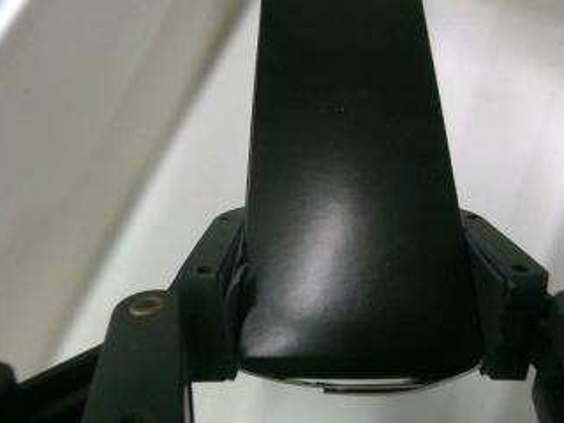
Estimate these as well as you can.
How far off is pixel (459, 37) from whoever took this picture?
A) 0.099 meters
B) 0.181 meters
B)
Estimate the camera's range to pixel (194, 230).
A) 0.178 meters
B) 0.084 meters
A)
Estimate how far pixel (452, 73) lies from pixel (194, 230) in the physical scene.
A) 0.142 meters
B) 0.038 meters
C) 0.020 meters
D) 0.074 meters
A)
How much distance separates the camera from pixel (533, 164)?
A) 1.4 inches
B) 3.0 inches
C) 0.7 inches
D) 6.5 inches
D)
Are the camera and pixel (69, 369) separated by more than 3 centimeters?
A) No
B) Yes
B)
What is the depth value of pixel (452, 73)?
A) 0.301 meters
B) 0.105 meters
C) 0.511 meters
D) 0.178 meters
D)
